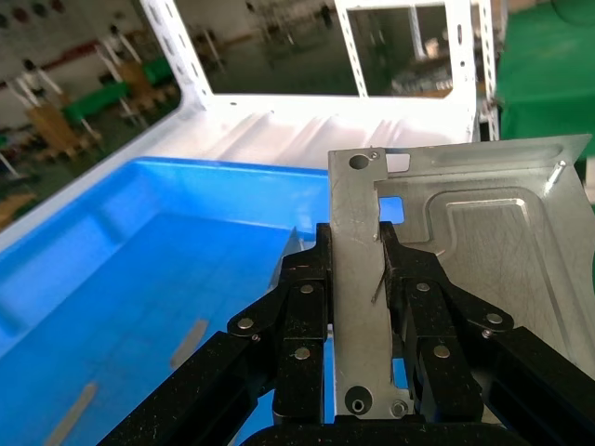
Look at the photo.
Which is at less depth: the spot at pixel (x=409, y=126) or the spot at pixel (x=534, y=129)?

That's the spot at pixel (x=409, y=126).

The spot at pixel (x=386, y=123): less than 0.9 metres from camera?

Yes

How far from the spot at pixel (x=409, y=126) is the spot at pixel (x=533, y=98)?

Just about 0.87 metres.

